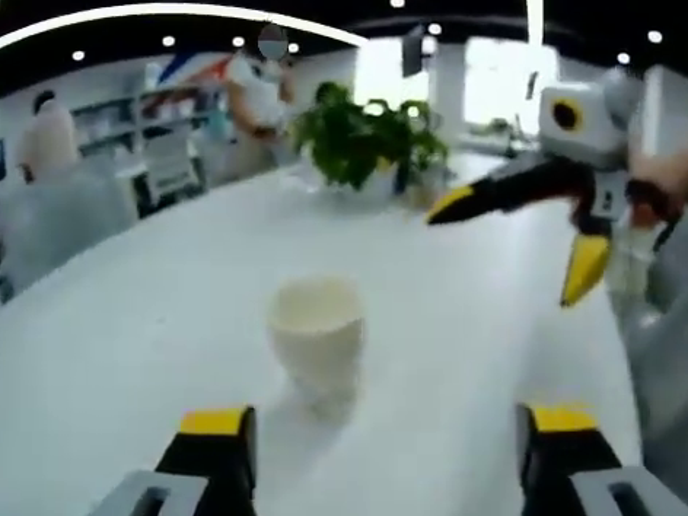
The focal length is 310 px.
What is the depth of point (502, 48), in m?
3.66
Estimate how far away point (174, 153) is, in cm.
212.9
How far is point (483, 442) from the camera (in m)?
0.24
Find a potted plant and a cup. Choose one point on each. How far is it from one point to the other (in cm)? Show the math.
Potted plant: pixel (368, 145), depth ≈ 66.3 cm
Cup: pixel (315, 312), depth ≈ 24.7 cm
Gap across the image ≈ 33.0 cm
Depth gap = 66.3 − 24.7 = 41.6 cm
Straight-line distance = √(gap across the image² + depth gap²) = √(33.0² + 41.6²) = 53.1 cm
